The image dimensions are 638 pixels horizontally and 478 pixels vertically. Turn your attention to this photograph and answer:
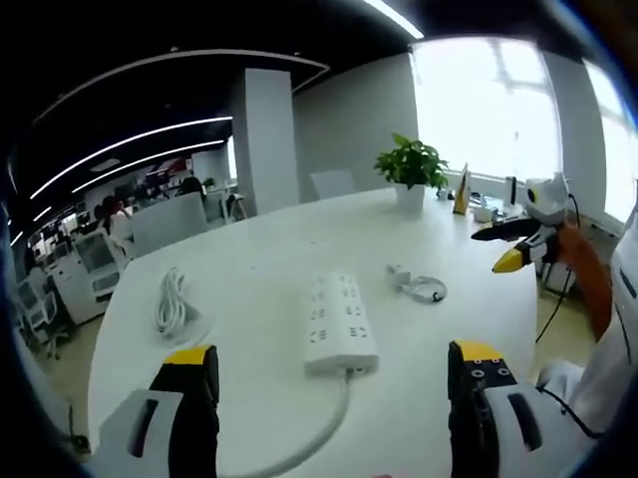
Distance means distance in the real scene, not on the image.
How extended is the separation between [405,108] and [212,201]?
234.7 centimetres

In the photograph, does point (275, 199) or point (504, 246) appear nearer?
point (504, 246)

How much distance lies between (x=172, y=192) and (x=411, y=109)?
4813mm

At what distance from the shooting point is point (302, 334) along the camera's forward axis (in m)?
0.300

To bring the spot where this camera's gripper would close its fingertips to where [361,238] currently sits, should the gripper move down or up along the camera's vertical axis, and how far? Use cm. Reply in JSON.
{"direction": "up", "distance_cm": 8.2}

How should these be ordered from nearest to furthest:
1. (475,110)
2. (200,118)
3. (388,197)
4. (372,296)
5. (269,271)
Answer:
(372,296) → (269,271) → (388,197) → (475,110) → (200,118)

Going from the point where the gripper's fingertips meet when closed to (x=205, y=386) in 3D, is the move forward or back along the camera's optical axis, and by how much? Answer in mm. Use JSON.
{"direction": "back", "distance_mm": 62}

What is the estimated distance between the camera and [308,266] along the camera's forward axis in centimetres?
50.5

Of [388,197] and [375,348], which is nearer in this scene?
[375,348]

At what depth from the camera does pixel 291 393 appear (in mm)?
204

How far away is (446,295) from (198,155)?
5.727 m

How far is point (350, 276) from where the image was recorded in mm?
399

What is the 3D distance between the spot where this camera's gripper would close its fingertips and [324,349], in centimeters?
13.5

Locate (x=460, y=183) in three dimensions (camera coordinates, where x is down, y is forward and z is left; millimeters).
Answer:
(-305, 817, -617)

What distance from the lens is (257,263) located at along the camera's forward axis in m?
0.542

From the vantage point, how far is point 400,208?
972 mm

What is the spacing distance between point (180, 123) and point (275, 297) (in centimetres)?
475.9

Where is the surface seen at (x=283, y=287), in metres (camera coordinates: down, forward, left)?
(0.080, 0.425, 0.093)

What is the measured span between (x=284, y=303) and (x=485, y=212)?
867mm

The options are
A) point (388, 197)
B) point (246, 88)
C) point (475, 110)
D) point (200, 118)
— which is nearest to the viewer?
point (388, 197)

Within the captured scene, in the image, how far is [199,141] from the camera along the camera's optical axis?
402.4cm

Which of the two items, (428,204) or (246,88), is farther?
(246,88)

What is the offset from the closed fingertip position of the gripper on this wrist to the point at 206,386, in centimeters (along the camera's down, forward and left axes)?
(0.8, -6.1, 4.9)

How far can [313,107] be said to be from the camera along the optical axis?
9.675 ft

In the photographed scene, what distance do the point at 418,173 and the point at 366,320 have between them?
0.754 metres

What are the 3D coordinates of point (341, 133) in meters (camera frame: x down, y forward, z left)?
(-1.695, 2.784, -0.191)

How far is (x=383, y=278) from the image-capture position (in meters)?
0.428
